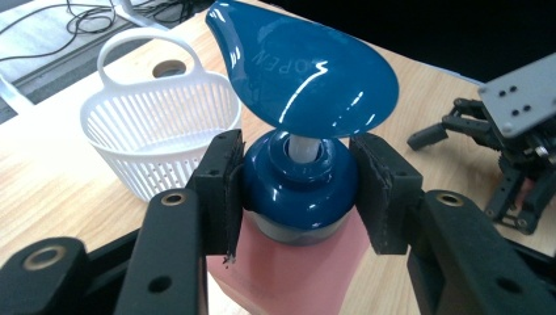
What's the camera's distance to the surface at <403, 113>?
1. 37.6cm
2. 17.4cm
1
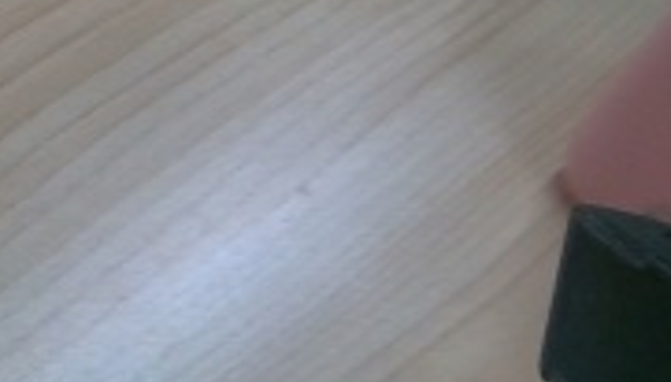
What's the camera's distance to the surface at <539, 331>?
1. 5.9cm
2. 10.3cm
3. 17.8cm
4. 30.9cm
3
